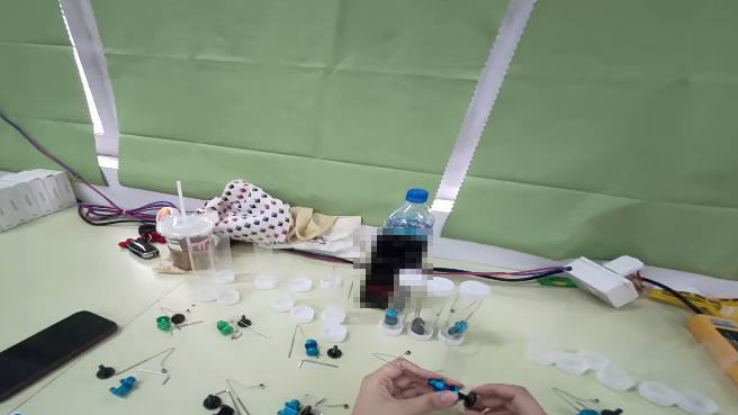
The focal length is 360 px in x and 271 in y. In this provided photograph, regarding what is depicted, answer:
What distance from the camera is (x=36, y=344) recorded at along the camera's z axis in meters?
0.371

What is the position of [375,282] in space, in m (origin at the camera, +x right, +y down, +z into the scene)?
(0.009, 0.150, 0.521)

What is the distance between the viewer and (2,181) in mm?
690

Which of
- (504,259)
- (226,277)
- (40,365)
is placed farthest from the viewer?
(504,259)

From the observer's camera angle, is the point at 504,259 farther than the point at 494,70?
Yes

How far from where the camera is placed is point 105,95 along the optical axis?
0.760 meters

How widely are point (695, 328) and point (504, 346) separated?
329 millimetres

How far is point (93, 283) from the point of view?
0.516 m

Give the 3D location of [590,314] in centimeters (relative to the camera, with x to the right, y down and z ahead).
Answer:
(35.9, 23.8, 61.8)

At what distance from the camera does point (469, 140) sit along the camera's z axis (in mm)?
662

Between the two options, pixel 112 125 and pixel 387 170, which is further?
pixel 112 125

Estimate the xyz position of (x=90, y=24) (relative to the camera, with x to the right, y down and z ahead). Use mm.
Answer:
(-526, -449, 686)

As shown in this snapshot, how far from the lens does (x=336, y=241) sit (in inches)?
28.38

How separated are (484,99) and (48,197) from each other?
3.134 feet

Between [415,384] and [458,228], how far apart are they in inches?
16.68

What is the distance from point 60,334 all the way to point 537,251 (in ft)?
2.554

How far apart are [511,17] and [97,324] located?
0.793 metres

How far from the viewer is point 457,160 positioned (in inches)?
26.58

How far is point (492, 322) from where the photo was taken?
1.821 ft

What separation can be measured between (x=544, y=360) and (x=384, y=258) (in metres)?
0.280

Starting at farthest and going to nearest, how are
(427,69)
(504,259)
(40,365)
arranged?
(504,259)
(427,69)
(40,365)

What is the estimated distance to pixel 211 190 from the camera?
770 millimetres
